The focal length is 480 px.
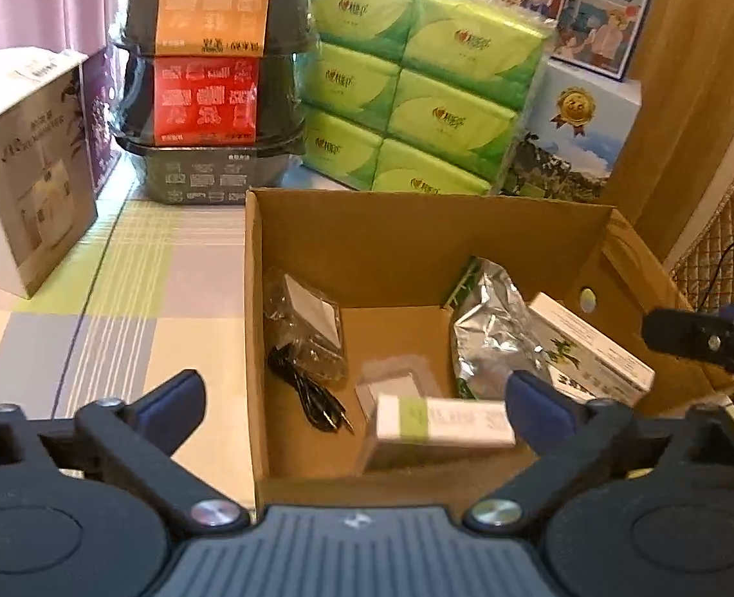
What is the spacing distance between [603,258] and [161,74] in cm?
45.4

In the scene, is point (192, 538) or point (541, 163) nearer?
point (192, 538)

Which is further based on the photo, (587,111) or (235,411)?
(587,111)

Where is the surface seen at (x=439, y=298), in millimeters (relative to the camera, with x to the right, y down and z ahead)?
(68, 0, 448)

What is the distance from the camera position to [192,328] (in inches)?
15.45

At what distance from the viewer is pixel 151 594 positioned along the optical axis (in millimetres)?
44

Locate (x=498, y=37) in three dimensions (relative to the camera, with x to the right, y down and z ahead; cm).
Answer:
(12.2, -23.5, 37.9)

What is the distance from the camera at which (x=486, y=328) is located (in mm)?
370

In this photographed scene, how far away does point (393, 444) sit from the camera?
225 mm

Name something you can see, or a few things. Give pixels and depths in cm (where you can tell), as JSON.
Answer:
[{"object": "blue milk carton box", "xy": [579, 132], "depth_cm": 50.2}, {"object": "bagged white charger", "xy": [302, 317], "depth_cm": 34.2}, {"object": "black cable", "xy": [312, 397]}, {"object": "open cardboard box", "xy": [431, 201], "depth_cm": 36.1}, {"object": "small white-and-green box", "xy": [444, 419], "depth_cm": 23.4}, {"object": "white humidifier box", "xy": [0, 171], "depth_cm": 27.9}]

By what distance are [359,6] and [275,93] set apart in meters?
0.128

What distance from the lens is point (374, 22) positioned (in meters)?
0.427

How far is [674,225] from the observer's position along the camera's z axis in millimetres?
926

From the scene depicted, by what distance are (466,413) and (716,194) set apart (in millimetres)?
966

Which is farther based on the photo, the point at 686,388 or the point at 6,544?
the point at 686,388

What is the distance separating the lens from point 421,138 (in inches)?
18.98

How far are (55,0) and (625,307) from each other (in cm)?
148.3

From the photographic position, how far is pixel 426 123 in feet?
1.539
